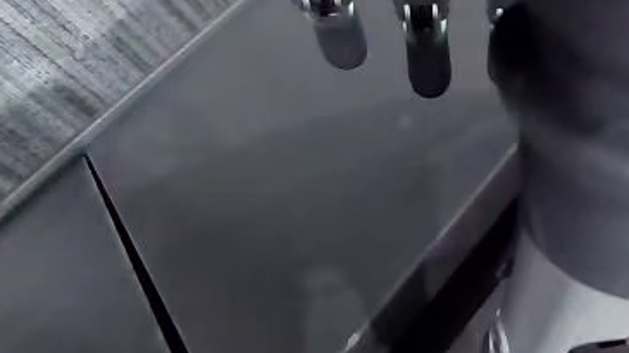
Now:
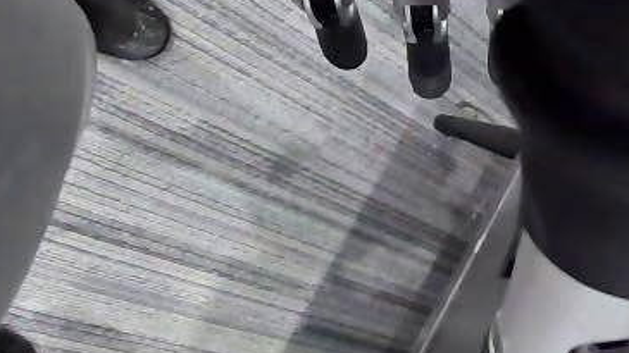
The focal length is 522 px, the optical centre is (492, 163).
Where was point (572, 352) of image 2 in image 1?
on the gripper
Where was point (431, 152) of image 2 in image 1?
out of view
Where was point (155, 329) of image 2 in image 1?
out of view
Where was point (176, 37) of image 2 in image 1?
out of view
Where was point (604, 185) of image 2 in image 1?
on the gripper
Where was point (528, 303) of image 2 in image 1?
on the gripper
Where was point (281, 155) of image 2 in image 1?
out of view
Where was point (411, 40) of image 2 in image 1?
on the gripper
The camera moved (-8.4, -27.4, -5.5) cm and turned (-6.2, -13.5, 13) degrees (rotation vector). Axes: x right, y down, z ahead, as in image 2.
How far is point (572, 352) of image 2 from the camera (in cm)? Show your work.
Match in image 1: it moves with the camera, so can't triangulate
Depth ≈ 10.6 cm
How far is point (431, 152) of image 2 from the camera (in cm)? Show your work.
Match in image 1: out of view, so can't triangulate
Depth ≈ 70.8 cm
